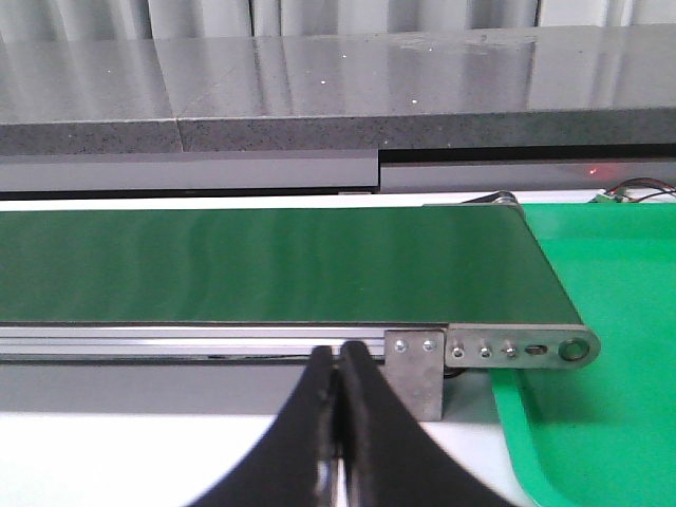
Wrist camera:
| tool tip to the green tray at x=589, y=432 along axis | 14.7 cm. |
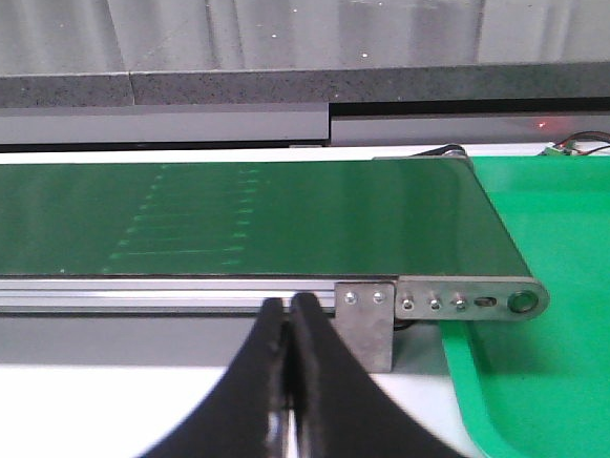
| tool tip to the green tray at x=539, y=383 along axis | 14.7 cm. |
